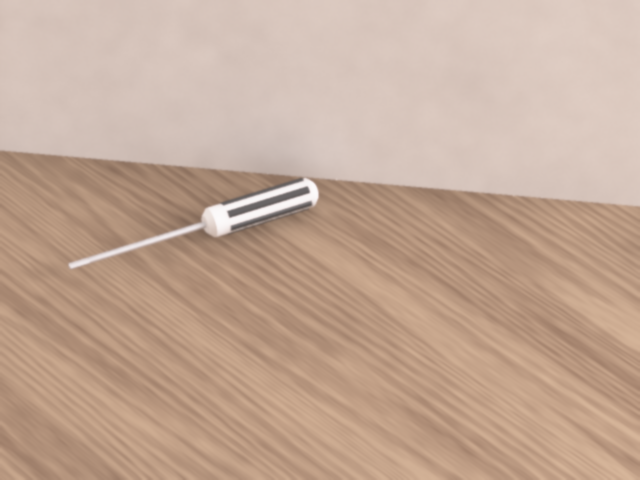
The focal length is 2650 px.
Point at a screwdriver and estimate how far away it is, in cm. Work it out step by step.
Pixel: (235, 214)
Edge pixels: (69, 266), (316, 189)
Span in the image = √((316 − 69)² + (266 − 189)²) = 259 px
Physical span ≈ 12.8 cm
Depth = focal length × physical span ÷ span in the image = 2650 × 12.8 ÷ 259 = 131.0 cm
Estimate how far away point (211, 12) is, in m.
1.264
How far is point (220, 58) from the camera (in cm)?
128.1
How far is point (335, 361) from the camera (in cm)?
121.5
